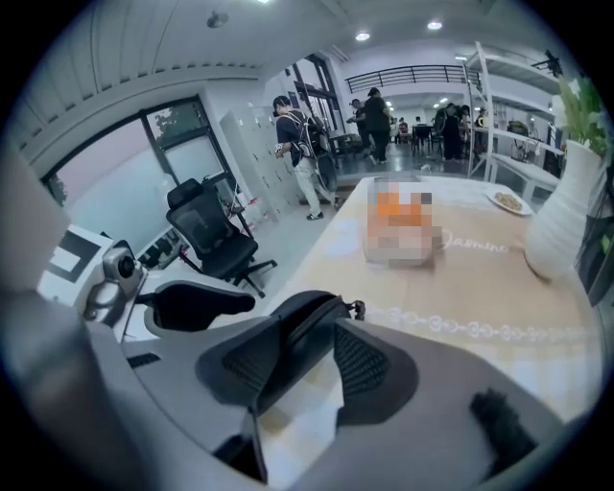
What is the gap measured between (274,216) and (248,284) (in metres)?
1.24

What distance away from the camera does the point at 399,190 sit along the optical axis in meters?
0.21

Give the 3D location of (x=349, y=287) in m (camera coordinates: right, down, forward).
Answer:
(0.057, 0.056, 0.198)

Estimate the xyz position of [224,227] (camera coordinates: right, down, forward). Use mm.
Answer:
(-848, -200, 1304)

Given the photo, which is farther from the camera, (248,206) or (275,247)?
(248,206)

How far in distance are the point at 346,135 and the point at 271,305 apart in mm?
4137

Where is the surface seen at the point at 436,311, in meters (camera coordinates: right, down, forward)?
(0.152, 0.076, 0.131)

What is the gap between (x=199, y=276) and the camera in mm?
132

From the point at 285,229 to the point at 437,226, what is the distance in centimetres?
195.9

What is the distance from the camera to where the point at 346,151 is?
11.077 feet

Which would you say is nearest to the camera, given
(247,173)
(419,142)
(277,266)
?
(277,266)

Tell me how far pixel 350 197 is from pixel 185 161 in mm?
2538

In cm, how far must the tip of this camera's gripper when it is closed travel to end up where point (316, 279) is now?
12.2

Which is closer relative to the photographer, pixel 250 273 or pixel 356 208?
pixel 356 208

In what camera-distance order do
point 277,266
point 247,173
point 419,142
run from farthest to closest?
1. point 419,142
2. point 247,173
3. point 277,266

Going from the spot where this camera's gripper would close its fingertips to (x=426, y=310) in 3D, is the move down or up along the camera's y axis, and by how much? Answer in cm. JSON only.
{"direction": "down", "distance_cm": 2.2}

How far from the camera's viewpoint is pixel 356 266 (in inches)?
8.80

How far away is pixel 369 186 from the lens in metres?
0.47

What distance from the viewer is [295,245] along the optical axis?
67.50 inches

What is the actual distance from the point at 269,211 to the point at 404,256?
233.3cm

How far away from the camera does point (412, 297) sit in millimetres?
156

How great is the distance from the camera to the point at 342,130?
10.080 feet

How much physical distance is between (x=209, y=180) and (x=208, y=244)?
140.3cm

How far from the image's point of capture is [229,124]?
58.50 inches

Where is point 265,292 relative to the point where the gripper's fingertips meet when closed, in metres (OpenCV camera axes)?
(-0.414, 0.367, 1.202)

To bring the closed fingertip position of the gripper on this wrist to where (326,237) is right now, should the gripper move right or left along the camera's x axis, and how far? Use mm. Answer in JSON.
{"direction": "right", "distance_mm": 44}
